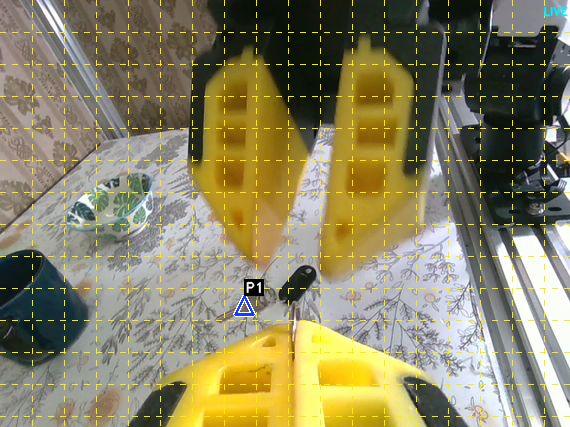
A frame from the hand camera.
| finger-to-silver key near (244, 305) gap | 0.26m |
